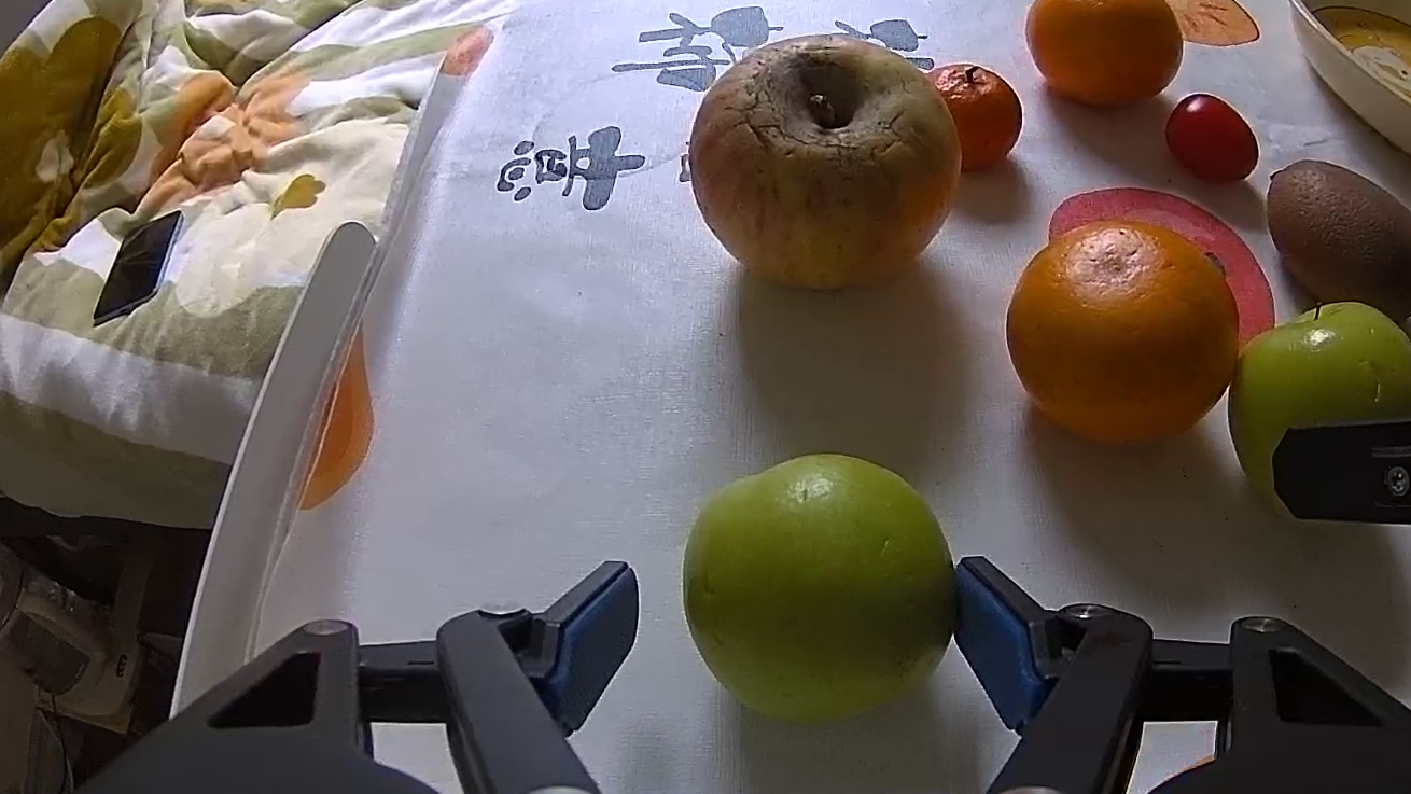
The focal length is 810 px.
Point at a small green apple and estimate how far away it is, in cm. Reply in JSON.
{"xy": [818, 586], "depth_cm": 12.6}
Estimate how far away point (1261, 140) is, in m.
0.271
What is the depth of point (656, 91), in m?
0.300
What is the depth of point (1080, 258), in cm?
18.0
